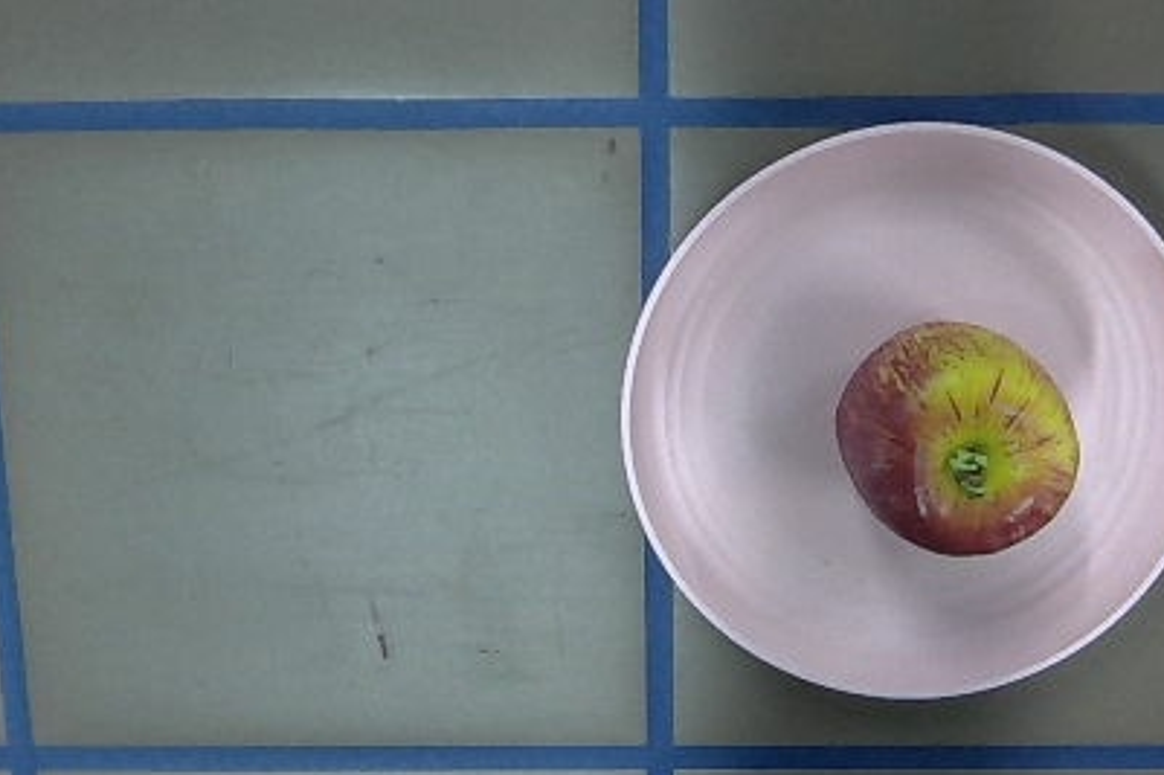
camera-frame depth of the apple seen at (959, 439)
approx. 15.9 inches
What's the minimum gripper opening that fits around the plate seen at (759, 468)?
approx. 7.9 inches
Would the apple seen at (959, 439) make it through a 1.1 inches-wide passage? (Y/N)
N
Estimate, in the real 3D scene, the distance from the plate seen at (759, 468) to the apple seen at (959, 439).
approx. 3.7 inches
